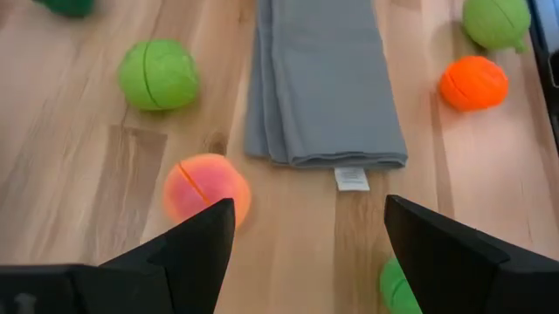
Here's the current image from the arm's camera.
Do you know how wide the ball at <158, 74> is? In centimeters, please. 4.9
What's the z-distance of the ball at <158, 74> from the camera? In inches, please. 7.1
